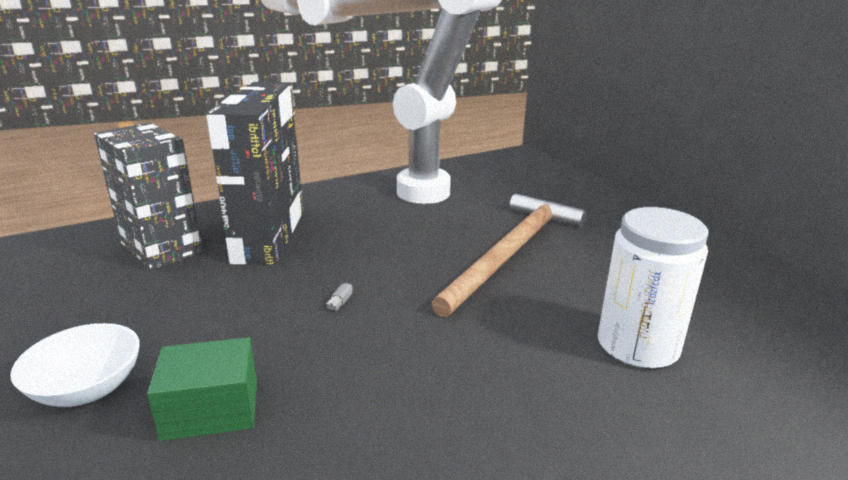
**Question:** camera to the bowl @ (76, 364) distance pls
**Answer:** Roughly 56.9 cm

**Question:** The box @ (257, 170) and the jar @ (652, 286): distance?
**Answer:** Roughly 45.2 cm

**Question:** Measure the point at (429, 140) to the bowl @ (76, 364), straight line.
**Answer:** Roughly 55.0 cm

